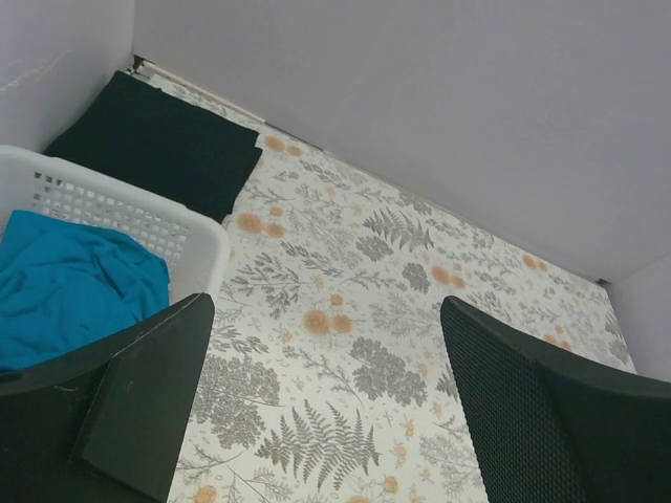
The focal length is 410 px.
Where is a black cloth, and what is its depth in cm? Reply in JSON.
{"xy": [143, 136], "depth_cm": 62.0}
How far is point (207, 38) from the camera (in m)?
0.694
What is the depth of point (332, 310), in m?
0.600
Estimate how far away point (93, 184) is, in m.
0.424
